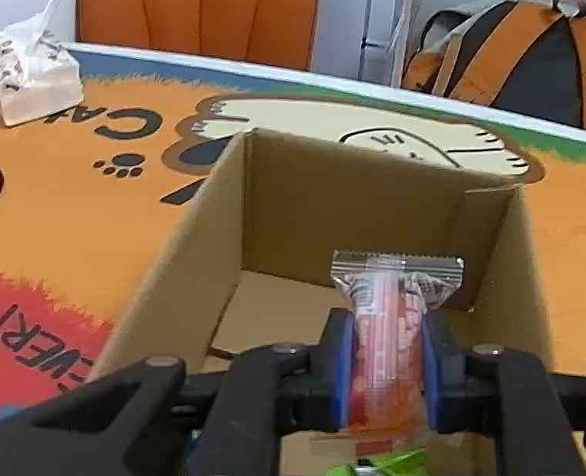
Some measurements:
In the real scene, the point at <508, 198> and the point at <264, 277> are separated by 156 millimeters, point to point.
A straight line from the point at <384, 90> to the point at <464, 157> would be 160 millimeters long.
Given the point at <508, 198> and the point at <464, 157>, the farther one from the lens is the point at <464, 157>.
From the lens, the point at <109, 257> is about 384 millimeters away.
The depth of the point at <186, 282> is 259 millimeters.
Seen from the camera, of the point at <264, 277> and the point at <176, 151> the further one is the point at <176, 151>.
Judging by eye, the point at <384, 90> is 633 millimeters from the camera.
From the point at <176, 151> to the point at <109, 257> it is 146 millimeters.
